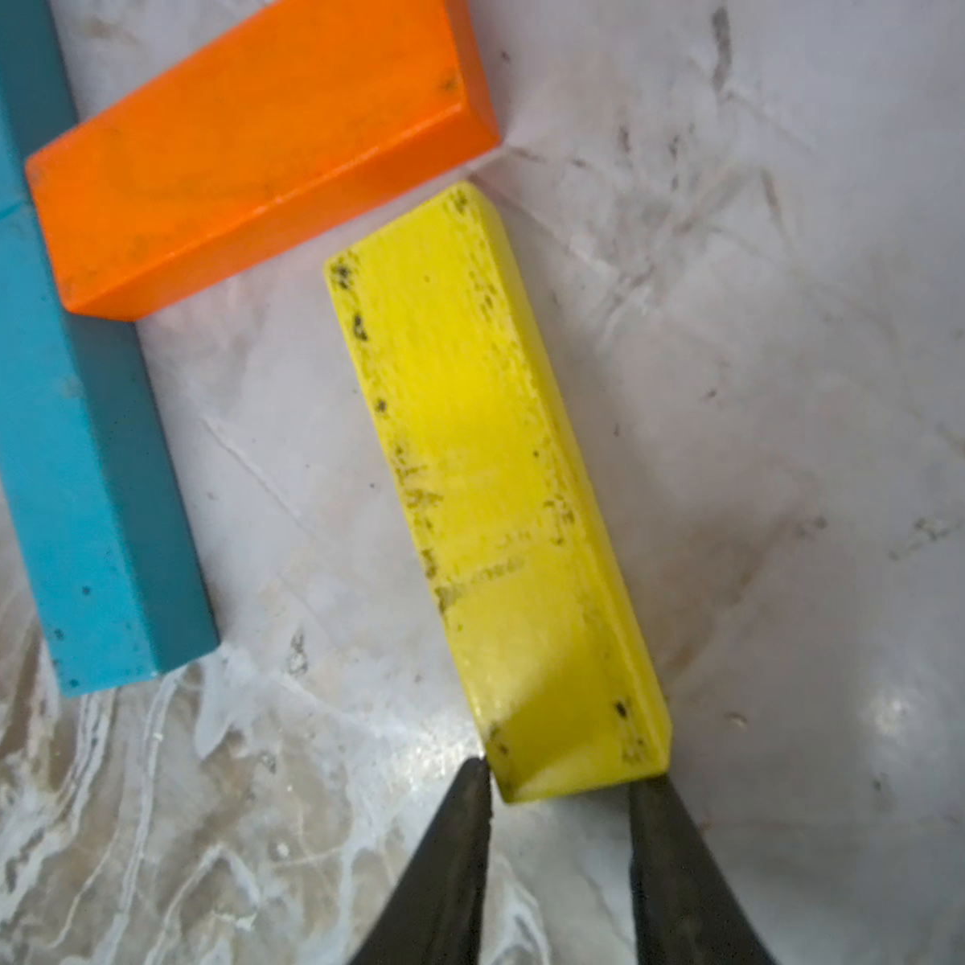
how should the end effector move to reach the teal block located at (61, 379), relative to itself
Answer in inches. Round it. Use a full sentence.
Seen from the gripper's frame, the fingertips reach the teal block located at (61, 379) by moving 4 in left, 2 in up and 2 in forward.
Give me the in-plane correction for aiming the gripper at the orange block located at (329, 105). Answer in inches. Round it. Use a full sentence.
Before approaching the orange block located at (329, 105), the arm must first move 1 in left and 4 in up.
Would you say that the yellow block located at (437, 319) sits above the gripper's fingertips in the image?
Yes.
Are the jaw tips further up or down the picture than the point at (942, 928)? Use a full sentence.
In the picture, the jaw tips appear further up.
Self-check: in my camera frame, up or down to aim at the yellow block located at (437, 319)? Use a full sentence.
From the wrist cam's viewpoint, getting the tool on the yellow block located at (437, 319) means going up.
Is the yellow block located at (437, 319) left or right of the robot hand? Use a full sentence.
Relative to my fingers, the yellow block located at (437, 319) is on my left.
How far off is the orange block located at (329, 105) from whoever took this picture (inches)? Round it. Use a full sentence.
Measured from the camera, the orange block located at (329, 105) is 3 in away.
